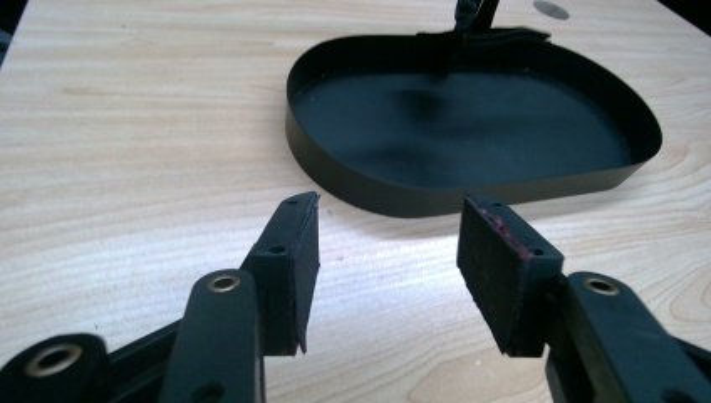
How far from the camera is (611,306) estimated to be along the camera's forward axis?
61 millimetres

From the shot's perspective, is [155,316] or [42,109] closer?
[155,316]

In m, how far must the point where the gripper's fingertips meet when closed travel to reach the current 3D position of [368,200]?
0.098

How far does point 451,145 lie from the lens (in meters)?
0.265

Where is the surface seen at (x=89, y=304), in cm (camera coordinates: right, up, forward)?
(-11.7, -4.6, 15.9)

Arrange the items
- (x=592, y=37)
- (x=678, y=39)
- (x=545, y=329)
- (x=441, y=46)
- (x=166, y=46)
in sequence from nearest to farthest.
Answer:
(x=545, y=329) < (x=166, y=46) < (x=441, y=46) < (x=592, y=37) < (x=678, y=39)

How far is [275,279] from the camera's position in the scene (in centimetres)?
7.2

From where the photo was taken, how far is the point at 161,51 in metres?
0.271

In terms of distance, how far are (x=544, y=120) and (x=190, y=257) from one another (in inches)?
11.51

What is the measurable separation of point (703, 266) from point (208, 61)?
0.378m

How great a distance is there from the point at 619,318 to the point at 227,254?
16.7 cm

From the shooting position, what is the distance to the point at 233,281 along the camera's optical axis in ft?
0.226

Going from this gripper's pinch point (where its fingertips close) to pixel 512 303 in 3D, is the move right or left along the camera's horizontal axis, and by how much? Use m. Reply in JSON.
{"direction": "right", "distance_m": 0.022}

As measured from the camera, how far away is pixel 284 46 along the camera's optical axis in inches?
12.02

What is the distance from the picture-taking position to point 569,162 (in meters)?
0.282

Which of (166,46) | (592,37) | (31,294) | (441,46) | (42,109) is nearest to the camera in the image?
(31,294)

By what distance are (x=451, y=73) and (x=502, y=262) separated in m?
0.282

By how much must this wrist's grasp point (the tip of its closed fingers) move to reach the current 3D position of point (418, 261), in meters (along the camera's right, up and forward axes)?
(0.026, -0.027, 0.092)

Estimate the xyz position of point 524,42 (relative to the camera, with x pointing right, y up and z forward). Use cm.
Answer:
(15.3, 14.2, 32.5)

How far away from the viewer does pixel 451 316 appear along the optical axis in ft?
0.617

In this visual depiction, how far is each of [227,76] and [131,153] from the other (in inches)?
3.66

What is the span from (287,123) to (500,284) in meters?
0.178

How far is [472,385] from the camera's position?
0.555ft

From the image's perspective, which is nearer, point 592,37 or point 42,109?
point 42,109

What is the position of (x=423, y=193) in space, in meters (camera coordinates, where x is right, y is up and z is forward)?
(0.038, 0.004, 0.200)

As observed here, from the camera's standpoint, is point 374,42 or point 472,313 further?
point 374,42

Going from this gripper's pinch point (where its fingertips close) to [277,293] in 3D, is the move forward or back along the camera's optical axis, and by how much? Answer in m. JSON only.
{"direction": "back", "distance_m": 0.040}
